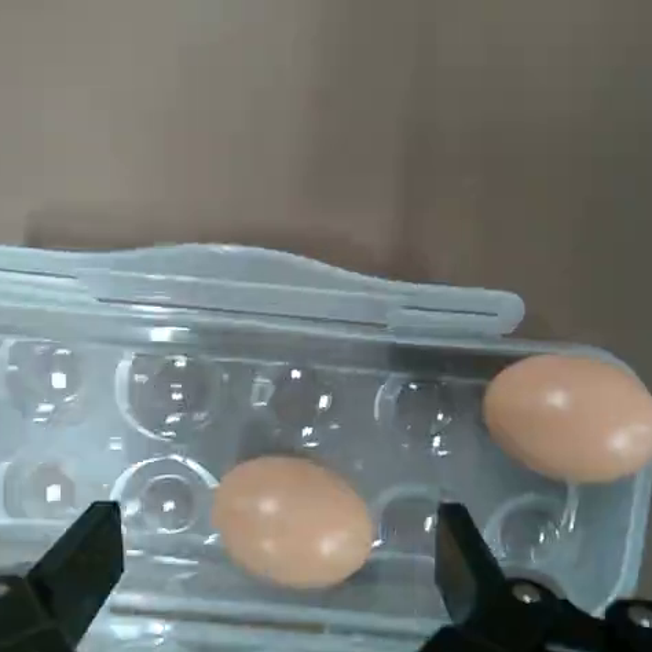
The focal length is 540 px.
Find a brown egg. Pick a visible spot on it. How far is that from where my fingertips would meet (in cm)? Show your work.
Where the fingertips would meet: pixel (282, 510), depth ≈ 15.6 cm
Brown egg: pixel (290, 522), depth ≈ 17.6 cm
Ahead = object depth - fingertip depth = 17.6 - 15.6 = 2.0 cm
Right of the fingertips ≈ 0.2 cm
Down from the fingertips ≈ 1.0 cm
Total distance = sqrt(ahead^2 + right^2 + down^2) = sqrt(2.0^2 + 0.2^2 + 1.0^2) = 2.2 cm
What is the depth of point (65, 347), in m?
0.205
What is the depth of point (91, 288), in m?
0.184
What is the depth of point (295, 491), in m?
0.181
